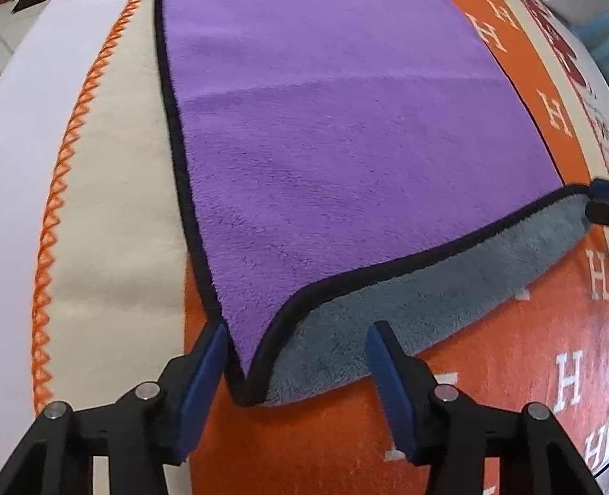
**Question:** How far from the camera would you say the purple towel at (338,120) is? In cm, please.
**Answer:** Depth: 17.4 cm.

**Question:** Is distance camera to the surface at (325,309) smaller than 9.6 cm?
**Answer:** nope

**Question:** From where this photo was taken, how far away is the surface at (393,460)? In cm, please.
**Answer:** 14.0 cm.

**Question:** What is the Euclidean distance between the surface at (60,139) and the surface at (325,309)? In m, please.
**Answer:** That's roughly 0.169 m.

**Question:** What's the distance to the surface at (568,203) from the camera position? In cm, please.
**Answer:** Its depth is about 18.2 cm.

